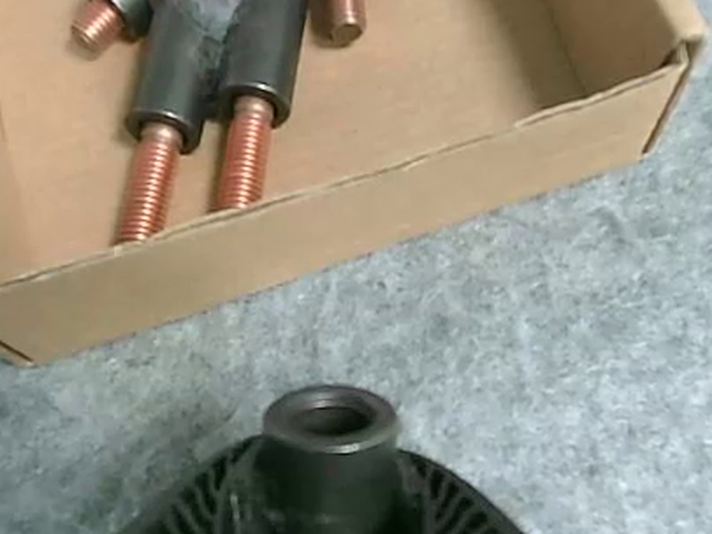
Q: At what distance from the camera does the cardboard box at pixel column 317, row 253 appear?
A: 17.0 centimetres
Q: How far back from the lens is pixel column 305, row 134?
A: 19.4 centimetres
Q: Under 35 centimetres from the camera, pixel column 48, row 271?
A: Yes
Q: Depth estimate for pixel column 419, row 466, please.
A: 12.1 centimetres
